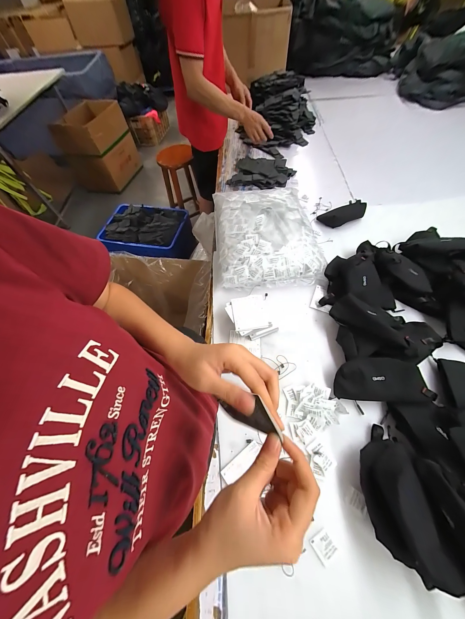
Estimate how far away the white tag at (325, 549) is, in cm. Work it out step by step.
Edges: (316, 533), (331, 558)
Physical size ≈ 5.8 cm
Size in the image = sqrt((331 - 316)^2 + (558 - 533)^2) = 29 px
Focal length ≈ 210 px
Distance = focal length * physical size / size in the image = 210 * 5.8 / 29 = 42.0 cm
